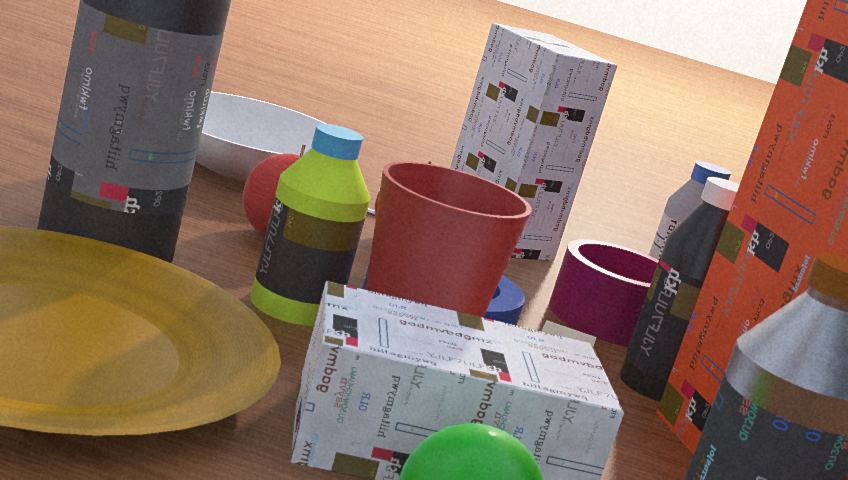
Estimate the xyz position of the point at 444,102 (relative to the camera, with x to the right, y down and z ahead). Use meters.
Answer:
(0.026, -0.178, 1.588)

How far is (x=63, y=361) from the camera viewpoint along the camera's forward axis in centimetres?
62.6

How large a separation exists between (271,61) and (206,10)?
2.656 ft

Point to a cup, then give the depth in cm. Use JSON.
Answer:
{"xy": [443, 236], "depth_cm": 68.8}

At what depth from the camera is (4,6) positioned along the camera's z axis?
4.626 feet

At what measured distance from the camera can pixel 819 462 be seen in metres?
0.554

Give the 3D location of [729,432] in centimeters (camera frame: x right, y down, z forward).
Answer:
(14.1, 8.9, 56.9)

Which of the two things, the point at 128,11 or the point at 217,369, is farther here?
the point at 128,11

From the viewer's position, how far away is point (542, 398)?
23.46 inches

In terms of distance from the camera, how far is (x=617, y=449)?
71.9 centimetres

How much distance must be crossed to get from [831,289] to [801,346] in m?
0.029

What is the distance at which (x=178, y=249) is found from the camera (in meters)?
0.831

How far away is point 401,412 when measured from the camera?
59.4cm

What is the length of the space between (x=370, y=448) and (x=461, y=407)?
0.161 ft

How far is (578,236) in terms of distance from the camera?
1144 millimetres

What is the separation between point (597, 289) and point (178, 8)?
1.179 feet

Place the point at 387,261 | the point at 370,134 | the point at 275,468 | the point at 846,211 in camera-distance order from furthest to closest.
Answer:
the point at 370,134 → the point at 387,261 → the point at 846,211 → the point at 275,468

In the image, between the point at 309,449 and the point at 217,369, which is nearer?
the point at 309,449
